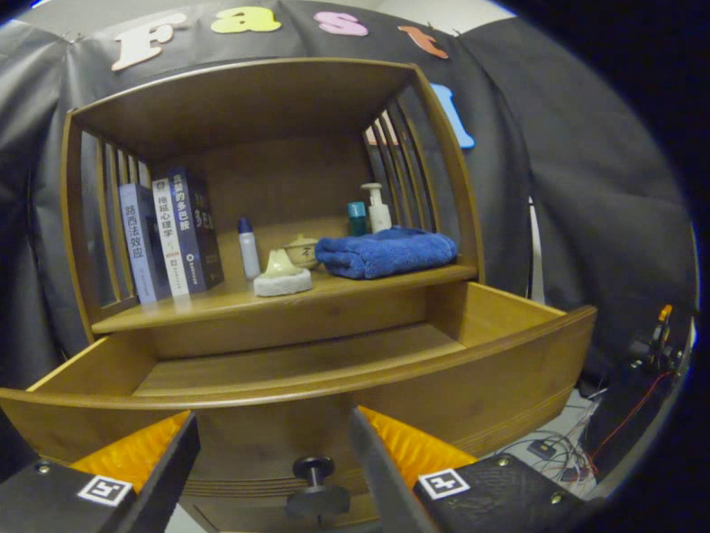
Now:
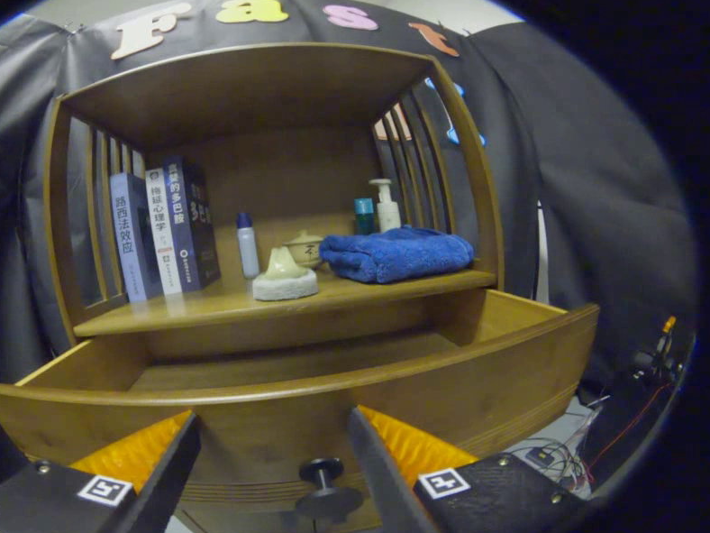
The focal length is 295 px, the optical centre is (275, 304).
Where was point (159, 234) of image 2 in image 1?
[166, 240]
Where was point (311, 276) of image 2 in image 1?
[306, 274]
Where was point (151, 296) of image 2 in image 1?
[160, 297]
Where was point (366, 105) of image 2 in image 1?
[356, 114]
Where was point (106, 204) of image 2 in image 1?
[117, 212]
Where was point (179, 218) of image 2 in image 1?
[185, 225]
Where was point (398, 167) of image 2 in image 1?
[387, 171]
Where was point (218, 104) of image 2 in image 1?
[217, 117]
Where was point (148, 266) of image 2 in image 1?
[157, 270]
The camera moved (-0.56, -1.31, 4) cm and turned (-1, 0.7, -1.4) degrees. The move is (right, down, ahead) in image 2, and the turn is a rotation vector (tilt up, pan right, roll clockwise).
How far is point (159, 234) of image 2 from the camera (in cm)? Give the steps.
Same point in image 1: (166, 240)
Lens distortion: too large to triangulate
Depth by eye ≈ 46.1 cm
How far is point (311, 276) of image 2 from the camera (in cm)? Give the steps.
Same point in image 1: (306, 274)
Lens distortion: small
Without the rotation = (306, 274) rotated by (1, -0.7, 1.4) degrees = (303, 270)
Parallax in x = 303 - 311 = -8 px, too small to triangulate
Depth by eye ≈ 32.5 cm
